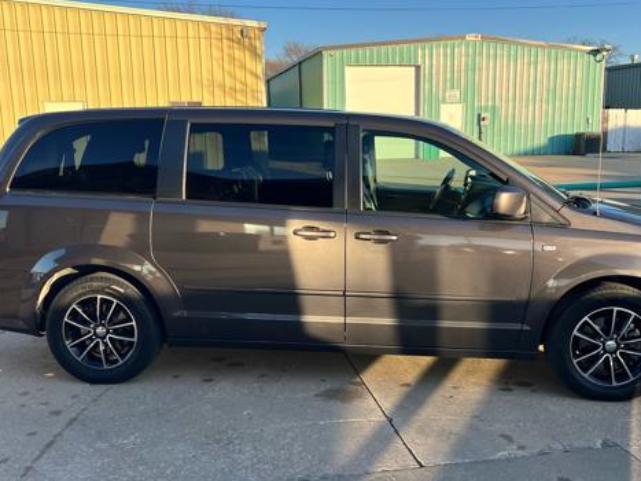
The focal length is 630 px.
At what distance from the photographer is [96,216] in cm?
420

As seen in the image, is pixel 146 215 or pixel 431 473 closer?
pixel 431 473

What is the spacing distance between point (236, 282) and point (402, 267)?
1.08 meters

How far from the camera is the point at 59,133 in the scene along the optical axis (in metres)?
4.36

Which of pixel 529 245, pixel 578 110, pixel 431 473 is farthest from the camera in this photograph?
pixel 578 110

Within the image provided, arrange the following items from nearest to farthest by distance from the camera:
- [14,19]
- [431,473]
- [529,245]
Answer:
[431,473] → [529,245] → [14,19]

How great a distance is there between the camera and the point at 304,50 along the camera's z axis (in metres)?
67.7

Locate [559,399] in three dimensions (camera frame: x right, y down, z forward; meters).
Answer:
(1.54, 1.02, 3.99)

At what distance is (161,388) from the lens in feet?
14.1

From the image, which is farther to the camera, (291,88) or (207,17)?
(291,88)

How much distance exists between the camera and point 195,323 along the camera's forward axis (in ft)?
13.9

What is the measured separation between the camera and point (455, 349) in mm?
4025

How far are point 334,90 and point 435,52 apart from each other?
4.73m

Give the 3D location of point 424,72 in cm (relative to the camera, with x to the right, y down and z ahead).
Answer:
(444, -715, 2663)

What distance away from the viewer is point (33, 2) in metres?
17.6

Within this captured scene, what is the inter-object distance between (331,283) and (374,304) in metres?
0.30

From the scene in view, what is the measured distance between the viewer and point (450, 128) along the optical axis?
418 centimetres

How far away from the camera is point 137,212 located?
164 inches

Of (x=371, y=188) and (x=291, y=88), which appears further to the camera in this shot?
(x=291, y=88)

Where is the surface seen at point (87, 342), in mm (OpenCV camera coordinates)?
(-1568, 689, 4331)

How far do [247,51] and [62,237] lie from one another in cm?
1661

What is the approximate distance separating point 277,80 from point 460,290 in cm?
3666

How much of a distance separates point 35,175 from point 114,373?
1.43 metres
